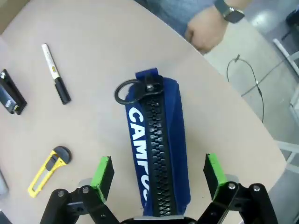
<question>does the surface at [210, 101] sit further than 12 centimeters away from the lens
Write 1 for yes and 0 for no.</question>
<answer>1</answer>
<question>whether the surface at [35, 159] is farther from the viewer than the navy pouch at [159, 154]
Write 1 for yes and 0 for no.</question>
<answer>1</answer>
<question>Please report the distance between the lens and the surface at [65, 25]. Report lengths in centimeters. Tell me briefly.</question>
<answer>Along the camera's viewing axis, the surface at [65, 25] is 27.3 centimeters out.</answer>
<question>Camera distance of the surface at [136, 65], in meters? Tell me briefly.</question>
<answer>Along the camera's viewing axis, the surface at [136, 65] is 0.272 meters out.</answer>
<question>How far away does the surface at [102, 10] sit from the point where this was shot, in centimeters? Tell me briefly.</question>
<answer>The surface at [102, 10] lies at roughly 27.5 centimeters from the camera.</answer>
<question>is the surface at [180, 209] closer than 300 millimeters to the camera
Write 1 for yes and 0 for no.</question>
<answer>1</answer>
